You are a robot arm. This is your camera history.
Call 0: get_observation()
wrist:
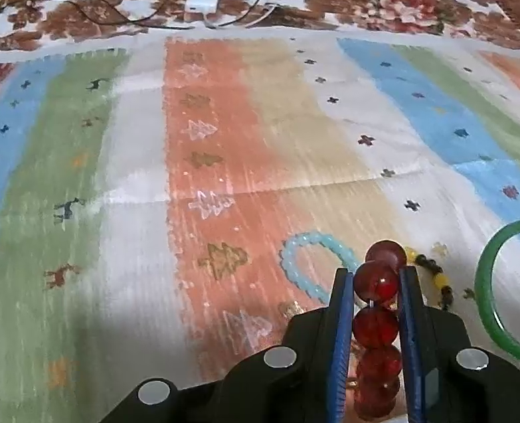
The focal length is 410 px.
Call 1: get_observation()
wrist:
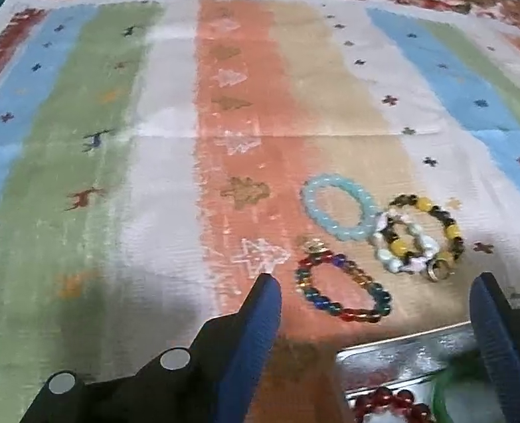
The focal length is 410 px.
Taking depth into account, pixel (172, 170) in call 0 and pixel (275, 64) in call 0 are thirty centimetres apart.
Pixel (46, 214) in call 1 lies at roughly thirty-one centimetres from the camera.
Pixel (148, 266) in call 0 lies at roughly thirty-three centimetres from the camera.
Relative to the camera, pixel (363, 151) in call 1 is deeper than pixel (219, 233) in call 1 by nine centimetres.
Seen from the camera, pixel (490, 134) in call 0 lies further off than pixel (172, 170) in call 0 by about nine centimetres.
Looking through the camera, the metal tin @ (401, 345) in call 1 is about nineteen centimetres away.
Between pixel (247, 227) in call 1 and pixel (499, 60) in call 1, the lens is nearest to pixel (247, 227) in call 1.
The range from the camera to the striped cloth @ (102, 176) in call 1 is thirty-five centimetres.
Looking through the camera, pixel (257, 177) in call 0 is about forty-two centimetres away.
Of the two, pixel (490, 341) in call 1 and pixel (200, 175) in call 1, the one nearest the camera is pixel (490, 341) in call 1.
